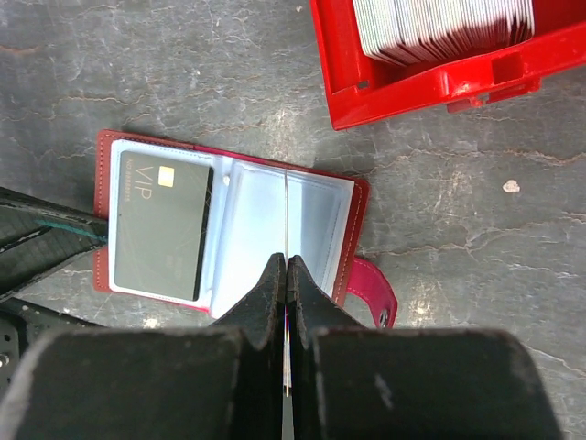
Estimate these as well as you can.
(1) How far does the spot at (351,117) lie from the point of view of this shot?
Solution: 0.143 meters.
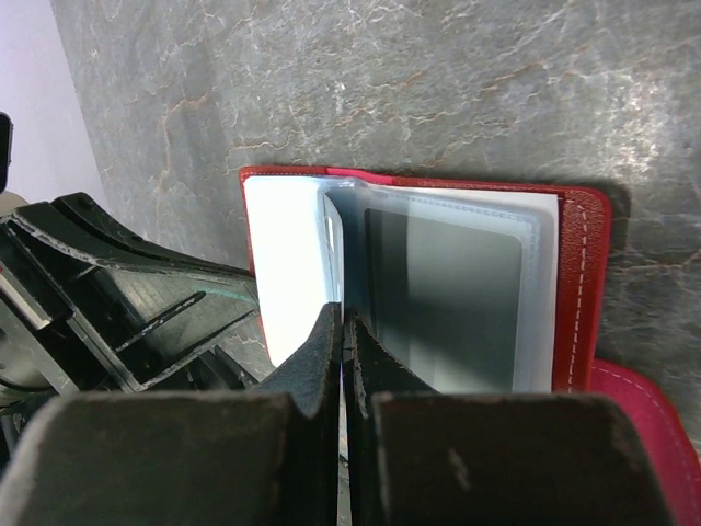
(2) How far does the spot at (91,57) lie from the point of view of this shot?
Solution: 0.380 meters.
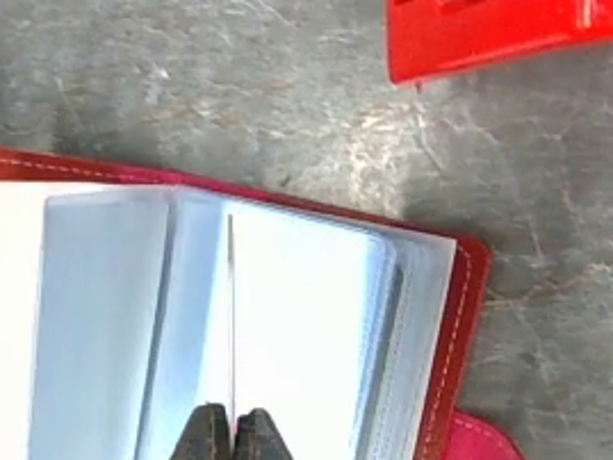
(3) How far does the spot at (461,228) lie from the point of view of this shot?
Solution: 0.217 meters.
